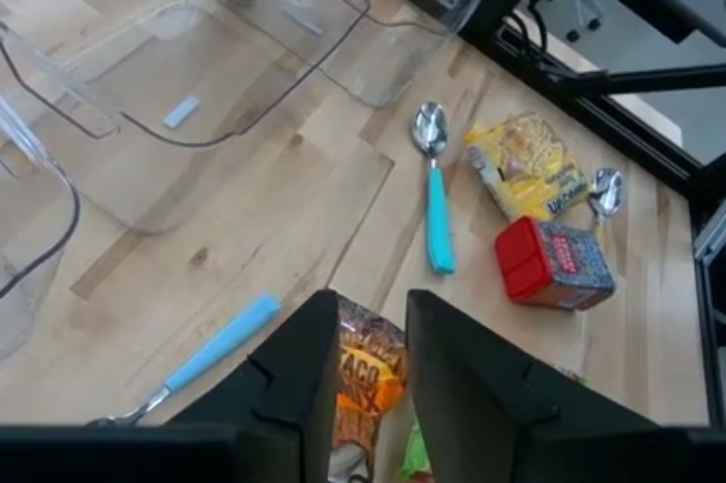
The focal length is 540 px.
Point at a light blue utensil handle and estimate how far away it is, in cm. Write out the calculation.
Position in the image: (257, 317)
Opposite edges: (170, 389), (275, 299)
Span in pixels = √((275 - 170)² + (389 - 299)²) = 138 px
Actual span ≈ 8.5 cm
Depth = focal length · actual span / span in pixels = 540 · 8.5 / 138 = 33.3 cm
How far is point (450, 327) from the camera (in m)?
0.09
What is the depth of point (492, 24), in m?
0.67
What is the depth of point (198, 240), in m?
0.37
